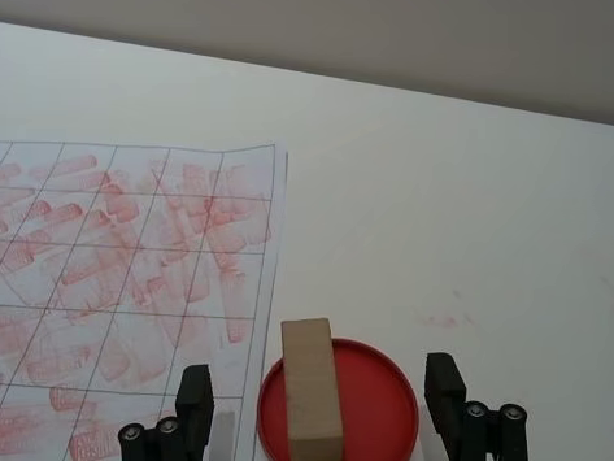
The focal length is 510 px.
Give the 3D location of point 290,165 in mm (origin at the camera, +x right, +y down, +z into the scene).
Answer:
(-10, -38, 302)

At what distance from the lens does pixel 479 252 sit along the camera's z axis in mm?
266

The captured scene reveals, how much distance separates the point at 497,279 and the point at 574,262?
43 millimetres

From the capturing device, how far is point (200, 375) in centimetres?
16.8

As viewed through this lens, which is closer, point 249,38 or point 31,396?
point 31,396

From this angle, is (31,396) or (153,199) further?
(153,199)

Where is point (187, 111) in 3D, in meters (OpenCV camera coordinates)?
(-0.077, -0.077, 0.331)

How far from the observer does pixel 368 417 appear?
0.671 ft

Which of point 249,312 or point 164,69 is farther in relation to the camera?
point 164,69

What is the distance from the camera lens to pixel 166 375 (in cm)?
22.5

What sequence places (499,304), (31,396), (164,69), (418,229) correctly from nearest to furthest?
1. (31,396)
2. (499,304)
3. (418,229)
4. (164,69)

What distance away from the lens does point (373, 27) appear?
333mm

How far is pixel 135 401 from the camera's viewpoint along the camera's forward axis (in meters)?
0.216

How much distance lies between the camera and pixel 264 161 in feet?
0.995

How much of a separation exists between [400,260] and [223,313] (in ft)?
0.306

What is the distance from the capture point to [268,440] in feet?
0.652

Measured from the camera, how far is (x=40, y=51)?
1.195 feet

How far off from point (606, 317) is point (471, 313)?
65 mm

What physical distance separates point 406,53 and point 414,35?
13 millimetres

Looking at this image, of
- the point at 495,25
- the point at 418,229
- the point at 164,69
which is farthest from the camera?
the point at 164,69

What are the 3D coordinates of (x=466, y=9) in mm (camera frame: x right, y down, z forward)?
(95, -132, 307)

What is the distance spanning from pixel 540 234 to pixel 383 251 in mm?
85

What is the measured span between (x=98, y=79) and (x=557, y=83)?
0.986ft
